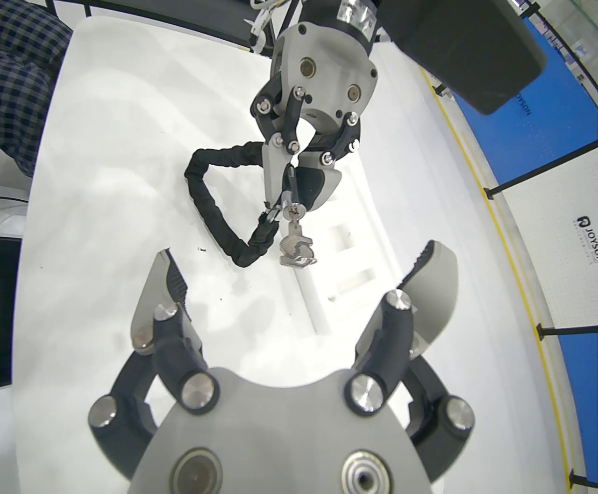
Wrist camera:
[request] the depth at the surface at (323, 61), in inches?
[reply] 5.7
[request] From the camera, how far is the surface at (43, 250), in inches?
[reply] 9.9
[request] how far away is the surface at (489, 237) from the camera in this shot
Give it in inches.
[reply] 81.5
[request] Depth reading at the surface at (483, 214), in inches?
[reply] 85.7
